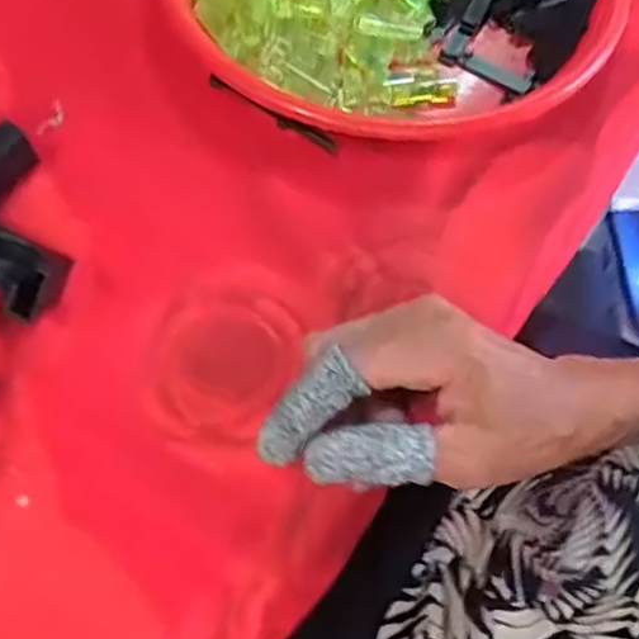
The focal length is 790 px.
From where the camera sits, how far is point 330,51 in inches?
15.85

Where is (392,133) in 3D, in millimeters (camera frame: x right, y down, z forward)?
(35, -89, 377)

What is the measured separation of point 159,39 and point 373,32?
10.9cm

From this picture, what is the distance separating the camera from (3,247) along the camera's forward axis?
1.140ft

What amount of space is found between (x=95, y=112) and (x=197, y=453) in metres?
0.186

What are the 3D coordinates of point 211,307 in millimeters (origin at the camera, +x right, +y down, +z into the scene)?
(-48, -5, 361)

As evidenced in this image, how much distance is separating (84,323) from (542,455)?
204 mm

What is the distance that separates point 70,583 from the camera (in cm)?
31.2

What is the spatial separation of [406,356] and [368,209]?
0.402 feet

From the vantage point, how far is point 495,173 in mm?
408

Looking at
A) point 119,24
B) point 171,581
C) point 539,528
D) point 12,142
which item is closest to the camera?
point 171,581

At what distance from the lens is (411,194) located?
38.5cm

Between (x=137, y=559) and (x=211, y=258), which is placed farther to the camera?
(x=211, y=258)

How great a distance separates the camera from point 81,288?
364 mm

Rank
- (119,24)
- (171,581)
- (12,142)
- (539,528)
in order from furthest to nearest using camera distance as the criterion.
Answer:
(119,24) > (12,142) > (539,528) > (171,581)

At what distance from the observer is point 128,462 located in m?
0.329

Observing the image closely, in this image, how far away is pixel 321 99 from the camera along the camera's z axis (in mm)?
390

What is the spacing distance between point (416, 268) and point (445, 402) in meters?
0.106

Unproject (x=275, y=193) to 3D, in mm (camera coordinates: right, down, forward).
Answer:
(-20, -61, 384)

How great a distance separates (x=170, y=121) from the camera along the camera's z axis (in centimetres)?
39.5

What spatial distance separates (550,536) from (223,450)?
0.147 m

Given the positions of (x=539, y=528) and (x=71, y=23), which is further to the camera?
(x=71, y=23)

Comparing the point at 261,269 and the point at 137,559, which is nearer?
the point at 137,559
